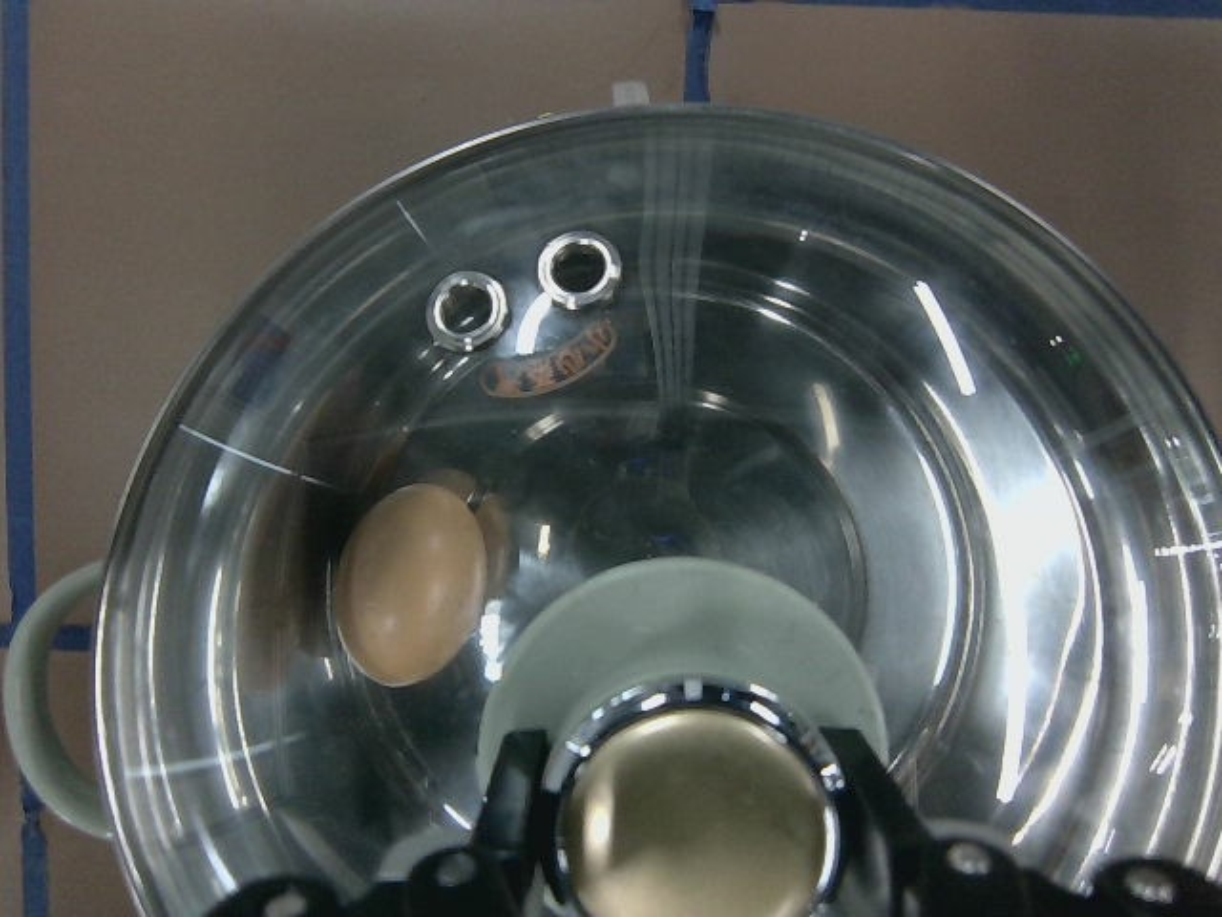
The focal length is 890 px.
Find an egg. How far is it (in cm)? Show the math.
Position in the image: (413, 562)
Edge pixels: (410, 486), (410, 682)
Apparent size = 682 - 486 = 196 px
Actual size ≈ 5.6 cm
Depth = focal length * actual size / apparent size = 890 * 5.6 / 196 = 25.4 cm
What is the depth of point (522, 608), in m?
0.268
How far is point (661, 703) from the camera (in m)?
0.129
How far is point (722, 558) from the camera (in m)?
0.272
